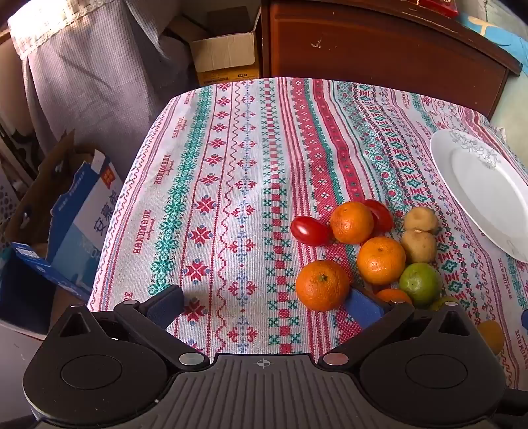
Grasp planning: width of the red tomato seen at 305,228? Tell me briefly. Answer: Around 1.9cm, I'd say.
What's the overall length of the red tomato seen at 305,228? Tell me briefly. Answer: Best guess, 3.1cm.
Compute the depth of the green fruit seen at 420,280 in camera coordinates. Tell me briefly. Answer: Maybe 12.8cm.
